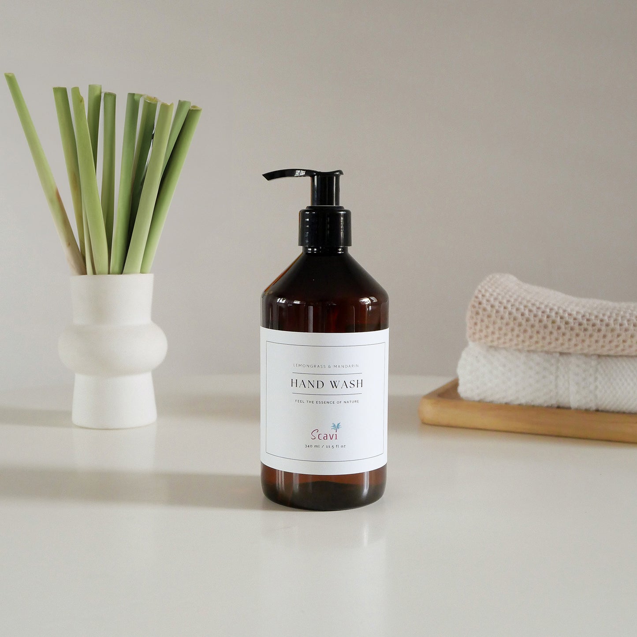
Which object lies further away from the lens, the white ceramic vase at (112, 350) or the amber glass bottle at (325, 366)?
=> the white ceramic vase
Which object lies further away from the lens, the lemongrass stalk at (46, 180) or the white rectangular label at (323, 401)?
=> the lemongrass stalk
Which object lies further away from the lens, the spot at pixel (575, 336) or the spot at pixel (267, 345)?
=> the spot at pixel (575, 336)
